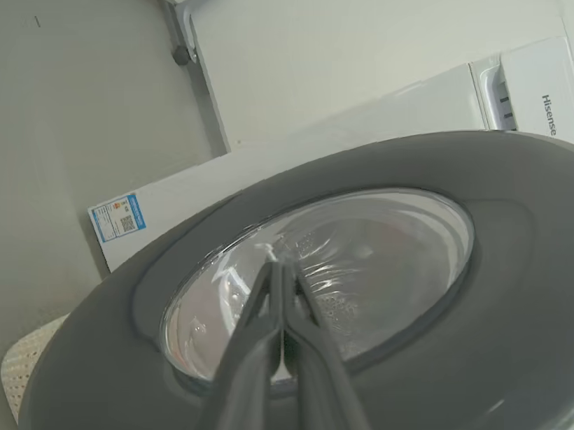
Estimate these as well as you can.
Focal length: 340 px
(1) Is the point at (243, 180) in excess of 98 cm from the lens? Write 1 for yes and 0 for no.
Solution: 0
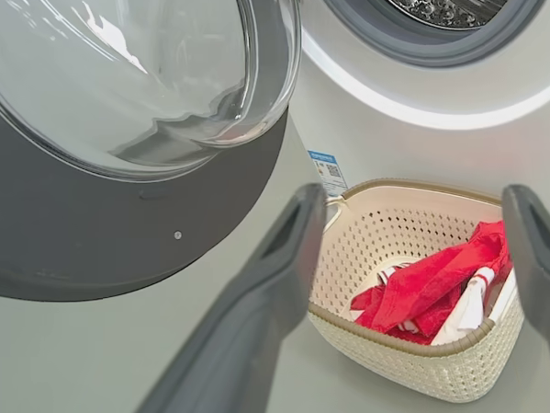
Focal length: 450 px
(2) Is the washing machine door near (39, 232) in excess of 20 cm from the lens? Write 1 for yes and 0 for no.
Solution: 1
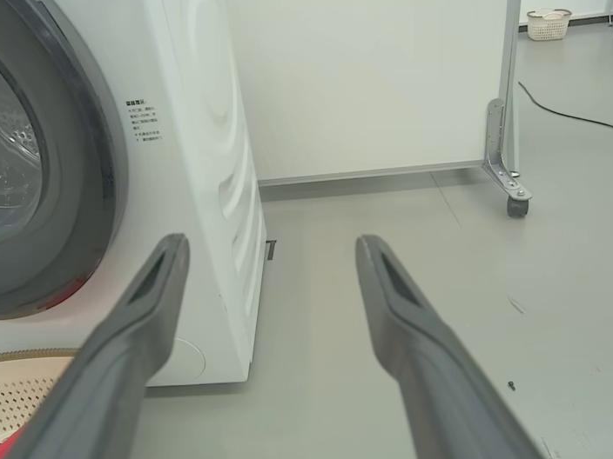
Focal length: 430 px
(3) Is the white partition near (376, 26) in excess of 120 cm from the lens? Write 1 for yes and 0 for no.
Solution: 0
